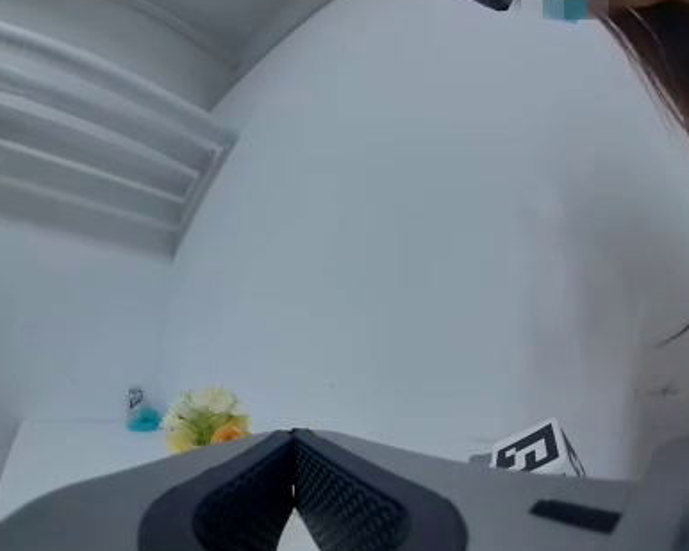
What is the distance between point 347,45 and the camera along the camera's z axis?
0.729 m

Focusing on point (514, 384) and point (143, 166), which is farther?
point (143, 166)

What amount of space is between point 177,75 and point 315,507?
5.484ft

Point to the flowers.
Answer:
(206,418)

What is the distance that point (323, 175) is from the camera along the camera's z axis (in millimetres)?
671

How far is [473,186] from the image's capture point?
46.7cm

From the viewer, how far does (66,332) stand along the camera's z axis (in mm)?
697

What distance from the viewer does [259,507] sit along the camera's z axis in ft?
0.226

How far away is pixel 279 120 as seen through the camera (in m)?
0.830

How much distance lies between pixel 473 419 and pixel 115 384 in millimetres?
1276

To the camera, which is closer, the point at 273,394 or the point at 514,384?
the point at 514,384

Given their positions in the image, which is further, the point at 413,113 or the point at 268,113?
the point at 268,113

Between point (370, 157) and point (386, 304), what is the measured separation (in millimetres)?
334

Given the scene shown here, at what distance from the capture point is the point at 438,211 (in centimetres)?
49.6

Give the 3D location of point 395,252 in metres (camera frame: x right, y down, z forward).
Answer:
(0.098, -0.045, 0.527)

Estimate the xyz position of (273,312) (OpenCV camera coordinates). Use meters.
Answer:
(-0.180, 0.097, 0.672)

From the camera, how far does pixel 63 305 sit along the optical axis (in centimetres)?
69.6

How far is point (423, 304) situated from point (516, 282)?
15.4 centimetres
